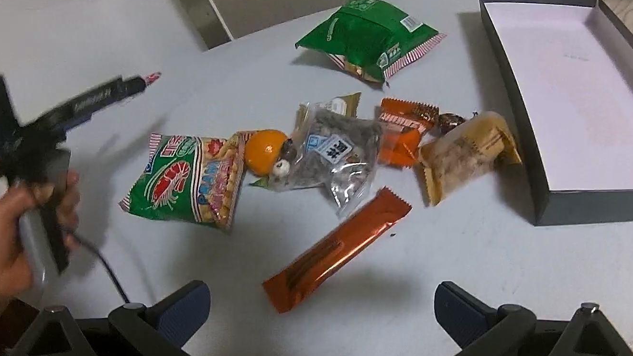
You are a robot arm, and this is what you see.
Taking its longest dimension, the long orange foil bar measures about 12.4 cm.
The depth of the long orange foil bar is 25.3 cm.
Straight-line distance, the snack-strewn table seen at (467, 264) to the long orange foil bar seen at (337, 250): 9.2 cm.
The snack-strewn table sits 22.8 cm from the camera.
